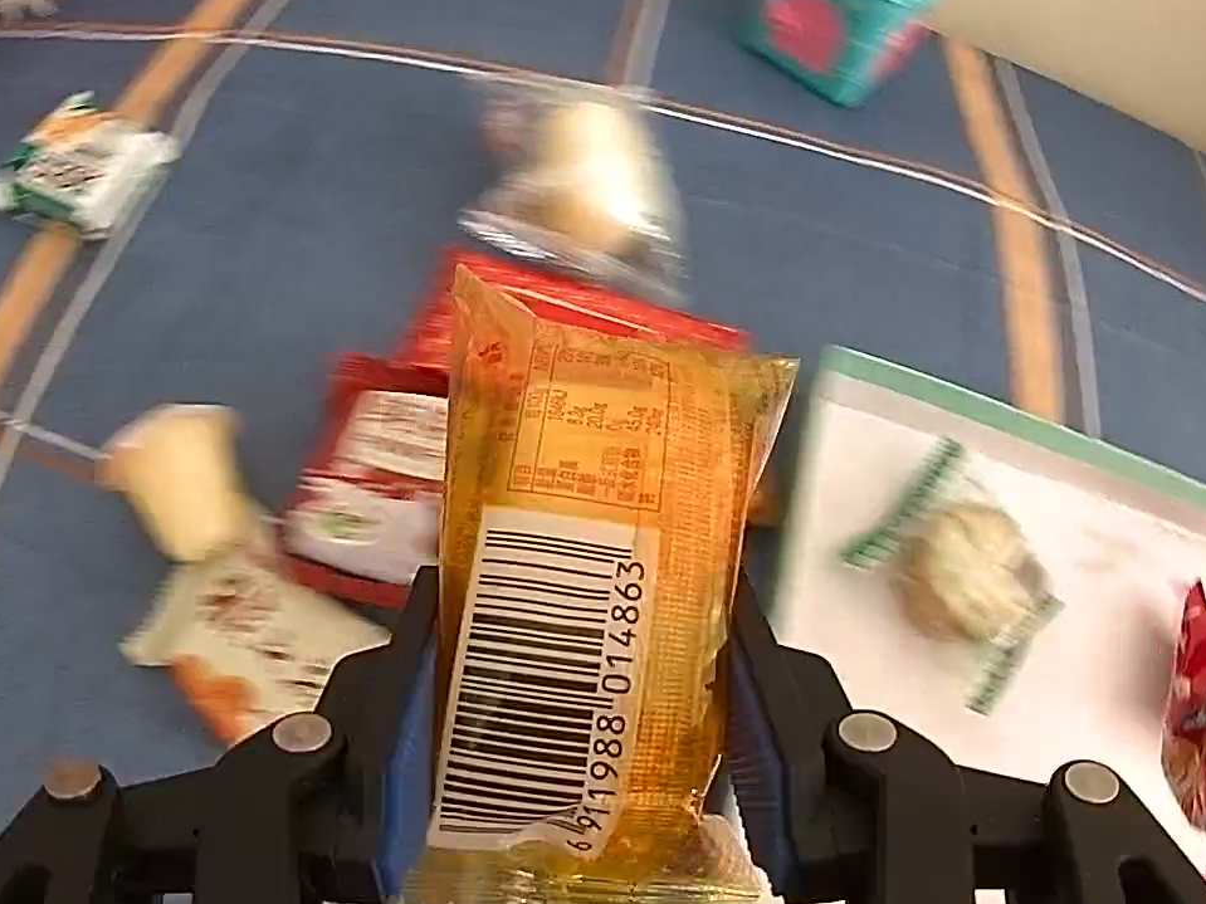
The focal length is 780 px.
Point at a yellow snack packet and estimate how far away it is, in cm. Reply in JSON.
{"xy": [601, 467], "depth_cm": 10.7}
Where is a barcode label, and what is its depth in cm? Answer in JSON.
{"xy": [552, 641], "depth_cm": 9.6}
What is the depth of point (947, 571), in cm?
23.0
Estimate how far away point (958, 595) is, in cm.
22.7
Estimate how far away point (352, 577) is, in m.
0.201
